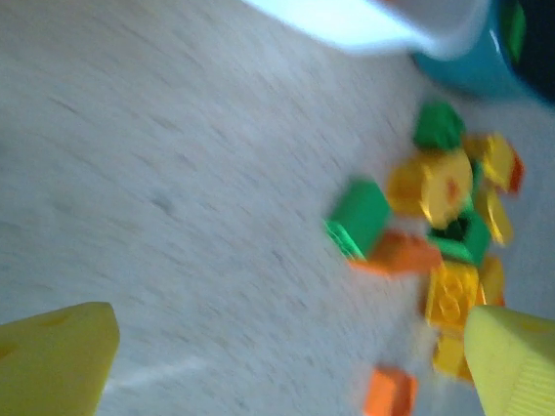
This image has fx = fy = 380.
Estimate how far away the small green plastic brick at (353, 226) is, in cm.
23.8
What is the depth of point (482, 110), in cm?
34.9
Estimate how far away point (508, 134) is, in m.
0.392
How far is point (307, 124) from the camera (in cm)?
21.4
